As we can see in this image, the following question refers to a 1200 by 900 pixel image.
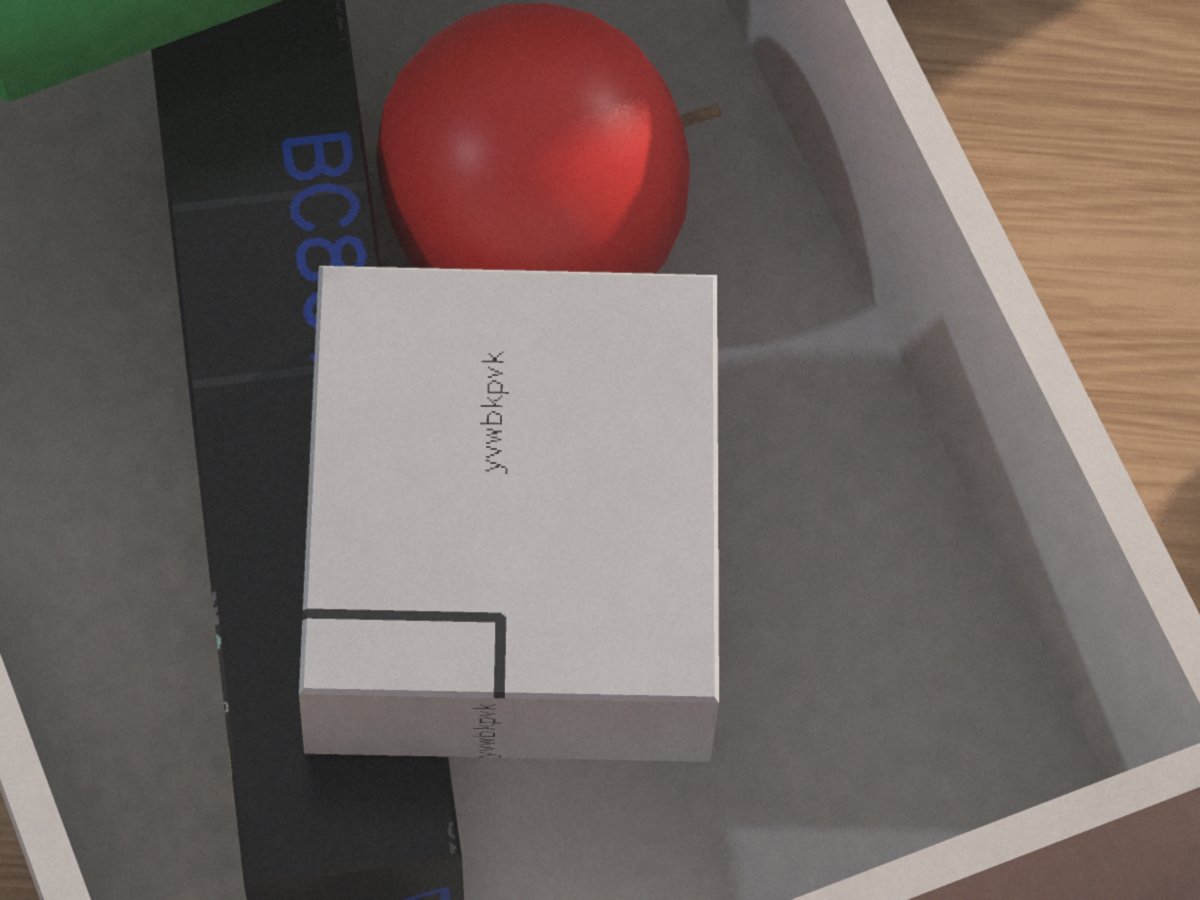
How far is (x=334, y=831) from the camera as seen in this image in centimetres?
69.6

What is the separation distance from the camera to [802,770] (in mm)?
749

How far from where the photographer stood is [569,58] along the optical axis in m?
0.744

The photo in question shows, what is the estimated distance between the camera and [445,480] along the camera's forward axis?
27.34 inches

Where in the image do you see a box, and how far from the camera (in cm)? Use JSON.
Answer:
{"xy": [512, 516], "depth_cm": 69.2}

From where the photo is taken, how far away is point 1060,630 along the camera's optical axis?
2.443ft

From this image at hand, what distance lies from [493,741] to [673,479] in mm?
55

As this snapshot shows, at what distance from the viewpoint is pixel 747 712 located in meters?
0.754

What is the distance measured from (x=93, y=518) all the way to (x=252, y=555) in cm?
6.2

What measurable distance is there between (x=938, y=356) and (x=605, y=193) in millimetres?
73

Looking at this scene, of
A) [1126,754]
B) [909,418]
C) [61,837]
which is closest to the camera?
[61,837]

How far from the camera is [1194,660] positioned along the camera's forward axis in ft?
2.236

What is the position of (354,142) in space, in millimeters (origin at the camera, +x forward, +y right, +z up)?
(756, -46, 58)

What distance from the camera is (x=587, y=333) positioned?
2.324 ft

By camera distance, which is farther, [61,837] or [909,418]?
[909,418]

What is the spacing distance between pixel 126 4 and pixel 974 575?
19.4 centimetres

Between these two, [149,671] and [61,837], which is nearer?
[61,837]

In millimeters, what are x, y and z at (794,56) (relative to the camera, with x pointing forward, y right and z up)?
(785, 38, 77)
